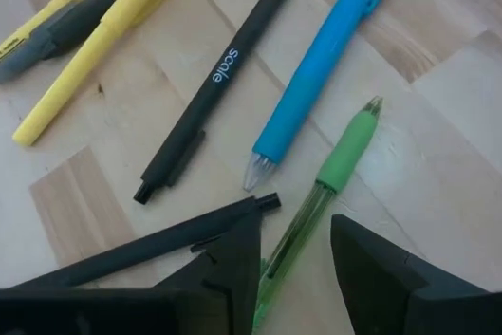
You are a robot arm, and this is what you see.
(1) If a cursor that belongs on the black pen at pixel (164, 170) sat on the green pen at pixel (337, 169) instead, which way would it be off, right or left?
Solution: right
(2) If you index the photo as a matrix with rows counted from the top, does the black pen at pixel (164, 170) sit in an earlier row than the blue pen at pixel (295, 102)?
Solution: no
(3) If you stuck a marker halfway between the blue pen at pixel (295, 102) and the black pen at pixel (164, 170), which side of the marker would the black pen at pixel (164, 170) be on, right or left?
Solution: left
